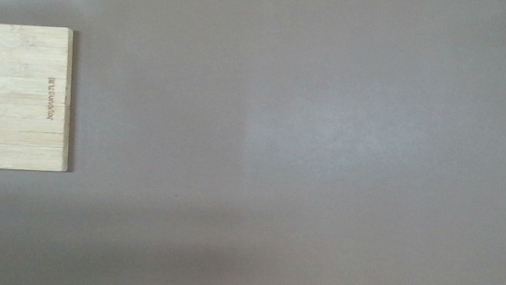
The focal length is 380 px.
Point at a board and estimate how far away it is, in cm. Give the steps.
Pixel: (21, 64)
Opposite edges: (16, 168), (22, 26)
Apparent size = √((22 - 16)² + (168 - 26)²) = 142 px
Physical size ≈ 23.5 cm
Depth = focal length · physical size / apparent size = 380 · 23.5 / 142 = 62.9 cm
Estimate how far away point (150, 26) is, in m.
0.632
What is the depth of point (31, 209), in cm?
63.3
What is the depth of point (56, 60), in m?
0.614
